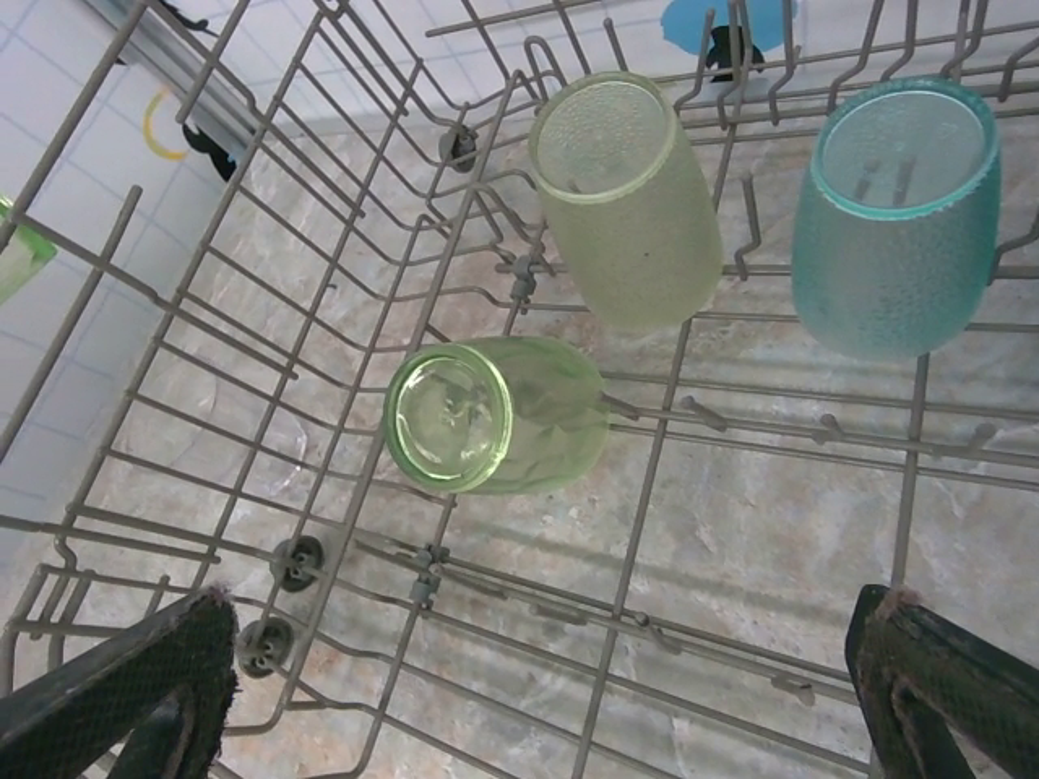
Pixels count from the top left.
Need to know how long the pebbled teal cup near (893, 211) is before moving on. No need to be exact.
0.11 metres
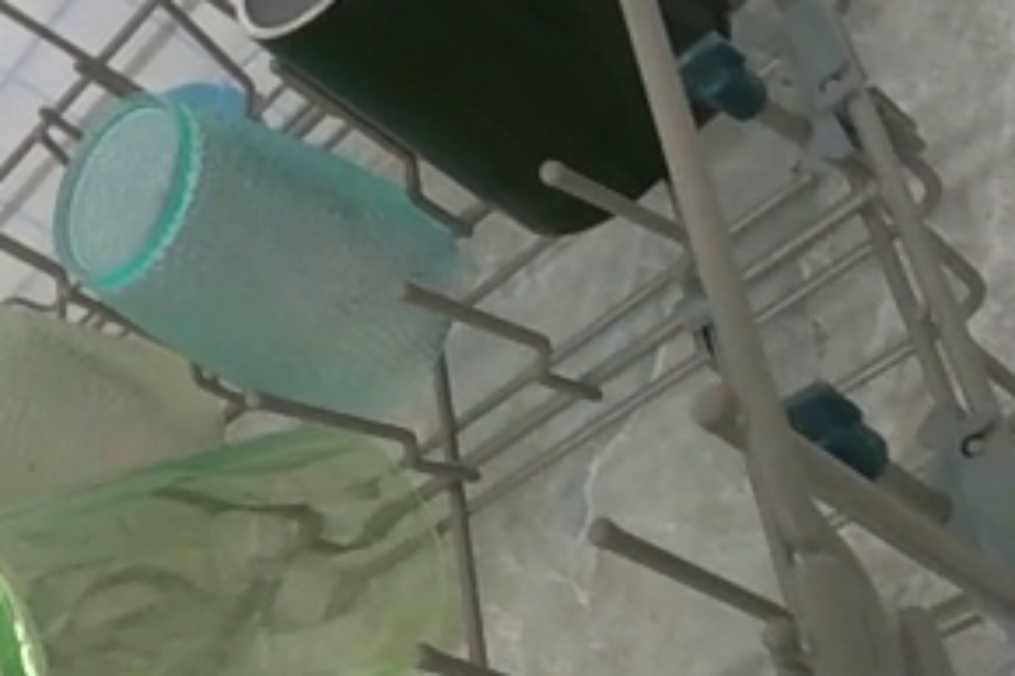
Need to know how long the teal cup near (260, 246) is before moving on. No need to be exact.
0.12 metres
